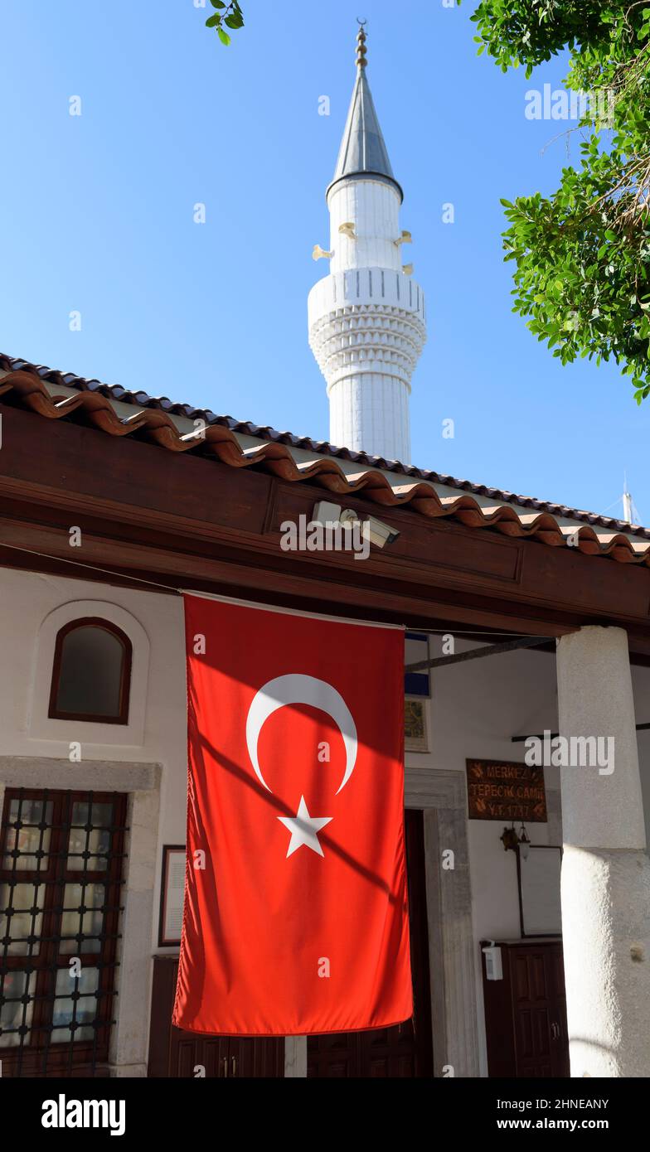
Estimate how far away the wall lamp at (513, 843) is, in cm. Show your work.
Edge pixels: (516, 826), (516, 862)
True size ≈ 23.7 cm
Apparent size = 862 − 826 = 36 px
Focal length ≈ 990 px
Distance = focal length × true size ÷ apparent size = 990 × 23.7 ÷ 36 = 651.8 cm
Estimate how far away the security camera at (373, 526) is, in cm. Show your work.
Edge pixels: (341, 510), (394, 542)
True size ≈ 22.8 cm
Apparent size = √((394 − 341)² + (542 − 510)²) = 62 px
Distance = focal length × true size ÷ apparent size = 990 × 22.8 ÷ 62 = 364.1 cm
